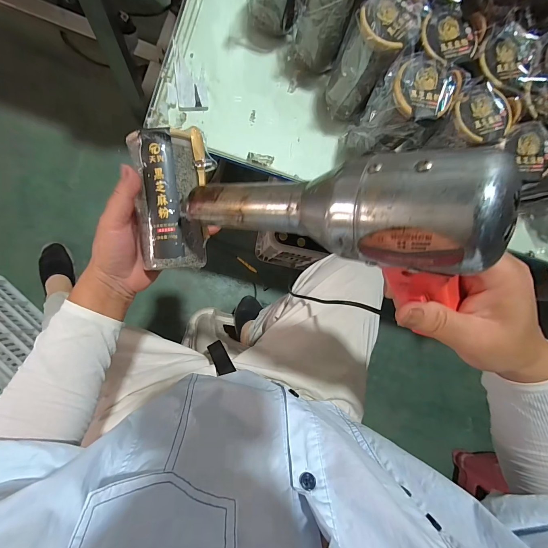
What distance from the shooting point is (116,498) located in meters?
0.185

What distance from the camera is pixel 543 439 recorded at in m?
0.234

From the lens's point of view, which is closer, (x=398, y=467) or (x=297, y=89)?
(x=398, y=467)

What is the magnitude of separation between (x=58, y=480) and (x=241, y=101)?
46.1 centimetres

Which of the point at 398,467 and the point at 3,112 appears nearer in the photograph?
the point at 398,467

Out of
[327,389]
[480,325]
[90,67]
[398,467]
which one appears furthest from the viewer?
[90,67]

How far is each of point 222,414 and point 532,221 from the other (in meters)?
0.548

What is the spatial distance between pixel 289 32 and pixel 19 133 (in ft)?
2.966

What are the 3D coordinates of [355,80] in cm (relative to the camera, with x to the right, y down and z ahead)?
(9.7, -23.2, 37.9)

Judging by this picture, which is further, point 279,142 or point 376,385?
point 376,385

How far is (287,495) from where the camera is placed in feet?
0.724

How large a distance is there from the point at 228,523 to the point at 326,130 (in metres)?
0.473

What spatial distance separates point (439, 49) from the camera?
34.1cm

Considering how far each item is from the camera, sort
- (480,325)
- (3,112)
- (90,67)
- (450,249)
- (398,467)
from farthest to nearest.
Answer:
(90,67)
(3,112)
(398,467)
(480,325)
(450,249)

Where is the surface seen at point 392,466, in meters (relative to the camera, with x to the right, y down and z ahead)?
(0.106, 0.175, 0.277)

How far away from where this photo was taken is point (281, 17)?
0.408m

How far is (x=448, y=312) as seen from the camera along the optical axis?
0.184 m

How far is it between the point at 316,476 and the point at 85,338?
0.229 m

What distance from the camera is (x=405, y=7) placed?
337 mm

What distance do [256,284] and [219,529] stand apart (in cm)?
84.9

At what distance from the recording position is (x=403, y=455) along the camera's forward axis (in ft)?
0.914

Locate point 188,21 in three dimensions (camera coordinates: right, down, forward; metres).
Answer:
(-0.120, -0.349, 0.427)

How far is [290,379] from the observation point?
446 millimetres
